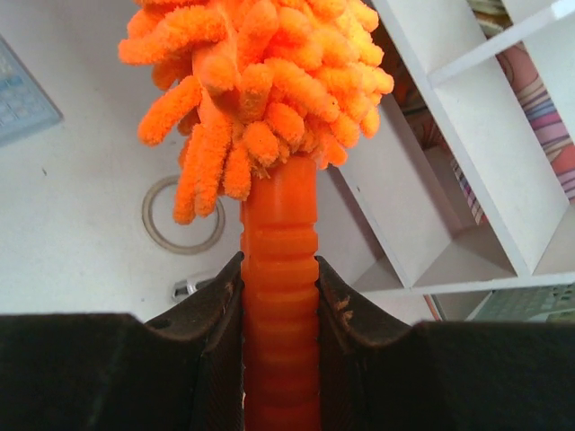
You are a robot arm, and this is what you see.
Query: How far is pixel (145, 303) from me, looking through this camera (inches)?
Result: From the lens, pixel (145, 303) is about 14.3 in away.
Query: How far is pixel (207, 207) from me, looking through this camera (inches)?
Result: From the lens, pixel (207, 207) is about 3.8 in away.
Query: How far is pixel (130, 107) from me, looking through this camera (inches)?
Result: From the lens, pixel (130, 107) is about 16.0 in away.
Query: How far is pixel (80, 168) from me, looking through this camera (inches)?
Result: From the lens, pixel (80, 168) is about 14.3 in away.
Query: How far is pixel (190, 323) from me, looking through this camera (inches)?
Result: From the lens, pixel (190, 323) is about 2.9 in away.
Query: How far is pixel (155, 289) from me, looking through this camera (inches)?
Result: From the lens, pixel (155, 289) is about 14.7 in away.
